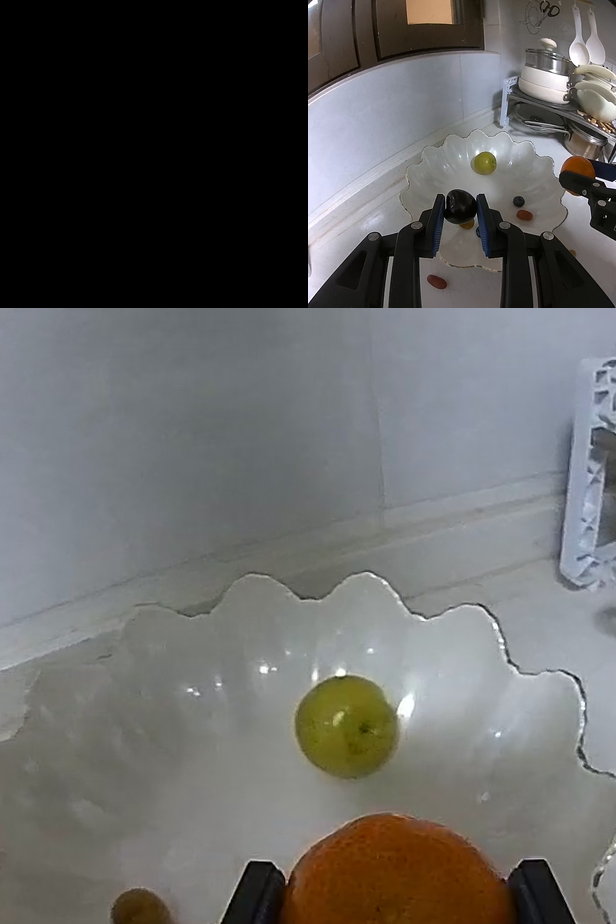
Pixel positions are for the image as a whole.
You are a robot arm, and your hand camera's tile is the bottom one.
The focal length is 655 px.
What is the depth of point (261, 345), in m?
0.311
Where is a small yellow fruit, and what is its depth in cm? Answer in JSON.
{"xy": [140, 916], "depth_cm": 24.5}
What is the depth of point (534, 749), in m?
0.280
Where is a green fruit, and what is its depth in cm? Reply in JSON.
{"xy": [346, 726], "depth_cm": 29.7}
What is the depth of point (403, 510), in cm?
41.8
